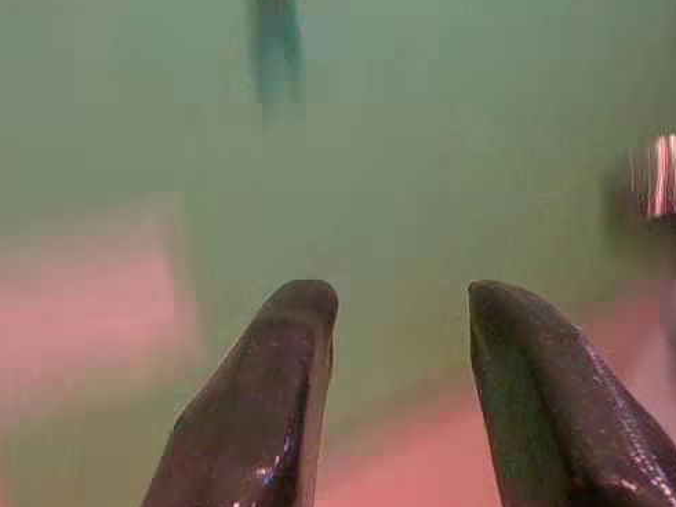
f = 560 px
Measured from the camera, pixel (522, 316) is 8 cm away.
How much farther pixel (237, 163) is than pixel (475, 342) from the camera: 6 cm.
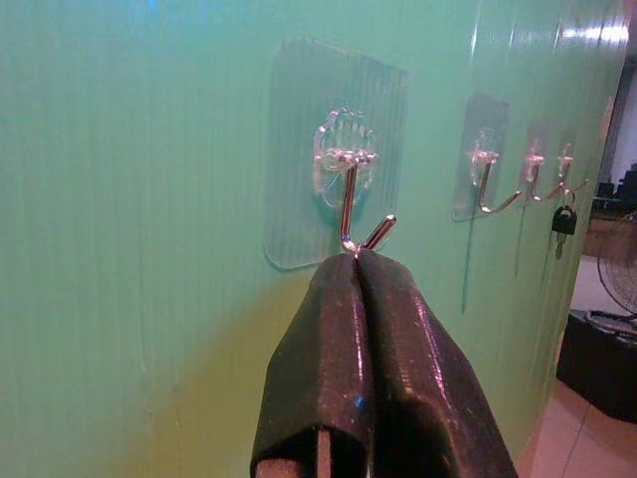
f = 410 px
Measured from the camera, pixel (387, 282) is 8 cm away.
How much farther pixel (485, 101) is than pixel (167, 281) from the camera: 12 cm.
